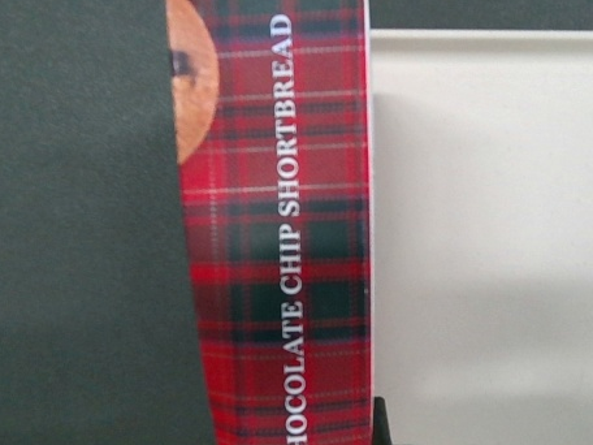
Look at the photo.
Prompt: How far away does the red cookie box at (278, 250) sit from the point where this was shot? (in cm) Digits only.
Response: 10.5

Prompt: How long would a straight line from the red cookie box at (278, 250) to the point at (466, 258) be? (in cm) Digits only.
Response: 13.4

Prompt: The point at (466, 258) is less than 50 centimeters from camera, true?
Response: Yes.

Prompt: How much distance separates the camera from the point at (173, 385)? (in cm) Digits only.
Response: 21.8

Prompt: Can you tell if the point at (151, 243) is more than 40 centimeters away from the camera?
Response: No.

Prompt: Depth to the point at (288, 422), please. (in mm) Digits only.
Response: 109

